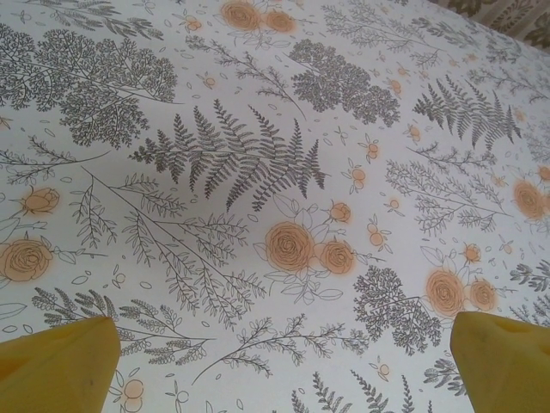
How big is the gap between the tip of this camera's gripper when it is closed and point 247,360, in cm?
14.9

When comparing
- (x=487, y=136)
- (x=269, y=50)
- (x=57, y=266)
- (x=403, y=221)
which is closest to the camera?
(x=57, y=266)

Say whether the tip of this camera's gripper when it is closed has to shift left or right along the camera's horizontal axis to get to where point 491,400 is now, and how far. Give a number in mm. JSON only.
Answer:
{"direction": "right", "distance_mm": 48}

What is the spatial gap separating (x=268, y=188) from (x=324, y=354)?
133 mm

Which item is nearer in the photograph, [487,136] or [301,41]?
[301,41]

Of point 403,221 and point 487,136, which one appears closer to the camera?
point 403,221

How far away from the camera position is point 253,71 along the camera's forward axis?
1.026ft

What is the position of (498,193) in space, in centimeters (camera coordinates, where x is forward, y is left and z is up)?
(35.6, -23.6, 1.5)

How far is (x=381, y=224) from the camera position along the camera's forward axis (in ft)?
0.97

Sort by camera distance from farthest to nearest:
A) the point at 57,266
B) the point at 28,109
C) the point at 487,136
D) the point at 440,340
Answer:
the point at 487,136
the point at 440,340
the point at 28,109
the point at 57,266

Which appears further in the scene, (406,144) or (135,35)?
(406,144)

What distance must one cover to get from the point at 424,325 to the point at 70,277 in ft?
0.87

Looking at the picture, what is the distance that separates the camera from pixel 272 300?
0.24 metres

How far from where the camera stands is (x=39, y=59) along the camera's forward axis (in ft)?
0.83

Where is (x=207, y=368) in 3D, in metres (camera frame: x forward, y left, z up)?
(0.215, 0.045, -0.104)

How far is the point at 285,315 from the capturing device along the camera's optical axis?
0.24 metres

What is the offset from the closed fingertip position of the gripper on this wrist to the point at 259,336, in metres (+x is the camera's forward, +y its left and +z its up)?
(0.138, 0.014, -0.055)

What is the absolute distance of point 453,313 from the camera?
0.936ft

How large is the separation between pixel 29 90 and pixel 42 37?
0.05 meters

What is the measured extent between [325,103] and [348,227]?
0.13m

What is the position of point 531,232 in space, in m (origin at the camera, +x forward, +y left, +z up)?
(0.350, -0.268, -0.027)

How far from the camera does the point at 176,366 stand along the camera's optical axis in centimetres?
21.0

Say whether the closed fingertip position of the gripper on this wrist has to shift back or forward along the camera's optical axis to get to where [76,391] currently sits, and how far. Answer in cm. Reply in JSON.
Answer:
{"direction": "back", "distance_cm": 1.7}

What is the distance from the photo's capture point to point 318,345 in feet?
0.79

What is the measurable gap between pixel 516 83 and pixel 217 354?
0.50 m

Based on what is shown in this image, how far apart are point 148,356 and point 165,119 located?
175 millimetres

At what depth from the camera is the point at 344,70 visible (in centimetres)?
35.0
